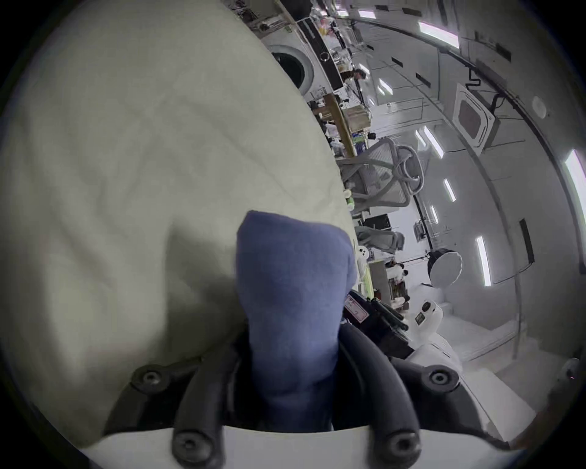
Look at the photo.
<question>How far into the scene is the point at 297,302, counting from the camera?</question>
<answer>roughly 2.3 inches</answer>
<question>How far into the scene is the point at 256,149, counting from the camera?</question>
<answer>roughly 5.9 inches</answer>
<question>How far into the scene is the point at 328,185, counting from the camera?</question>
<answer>roughly 17.7 inches</answer>
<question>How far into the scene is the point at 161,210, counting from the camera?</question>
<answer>roughly 2.5 inches</answer>
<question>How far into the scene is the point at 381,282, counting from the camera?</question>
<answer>roughly 113.4 inches</answer>
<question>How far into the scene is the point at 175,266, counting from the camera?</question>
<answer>roughly 2.6 inches</answer>
